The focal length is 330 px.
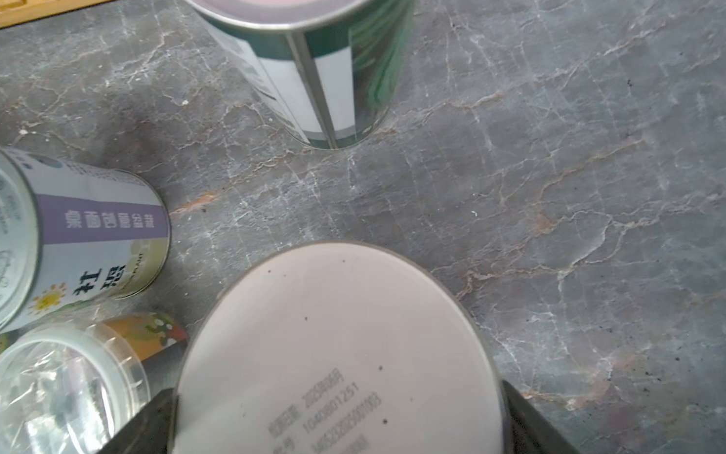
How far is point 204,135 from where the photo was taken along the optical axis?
0.631 ft

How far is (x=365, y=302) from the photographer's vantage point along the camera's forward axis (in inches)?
3.70

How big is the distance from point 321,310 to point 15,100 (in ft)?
0.839

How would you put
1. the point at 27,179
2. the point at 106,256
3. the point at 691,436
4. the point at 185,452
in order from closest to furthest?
the point at 185,452, the point at 27,179, the point at 106,256, the point at 691,436

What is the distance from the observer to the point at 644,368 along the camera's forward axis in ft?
0.637

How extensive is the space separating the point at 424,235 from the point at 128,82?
203 millimetres

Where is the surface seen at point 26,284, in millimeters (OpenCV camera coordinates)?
(-127, 20, 111)

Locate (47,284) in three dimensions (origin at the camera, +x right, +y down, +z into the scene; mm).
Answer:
(-125, 21, 117)

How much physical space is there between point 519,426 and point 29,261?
16.7cm

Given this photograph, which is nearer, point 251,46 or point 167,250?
point 251,46

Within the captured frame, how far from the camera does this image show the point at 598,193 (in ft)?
0.637

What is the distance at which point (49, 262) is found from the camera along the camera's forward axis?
11.5 centimetres

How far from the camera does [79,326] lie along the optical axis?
0.131 meters

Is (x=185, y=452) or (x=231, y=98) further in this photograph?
(x=231, y=98)

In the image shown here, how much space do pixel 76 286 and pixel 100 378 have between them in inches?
1.52

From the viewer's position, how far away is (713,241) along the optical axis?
19.5cm

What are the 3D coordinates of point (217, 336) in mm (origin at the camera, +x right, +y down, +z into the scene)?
(-42, 29, 91)

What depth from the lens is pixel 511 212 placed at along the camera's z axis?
0.635ft

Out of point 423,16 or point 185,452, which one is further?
point 423,16

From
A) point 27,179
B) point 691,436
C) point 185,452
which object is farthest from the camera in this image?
point 691,436

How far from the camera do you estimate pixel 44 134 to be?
0.192 m

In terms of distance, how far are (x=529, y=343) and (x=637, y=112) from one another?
13.2 centimetres

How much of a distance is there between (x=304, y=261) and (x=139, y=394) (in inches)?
4.11
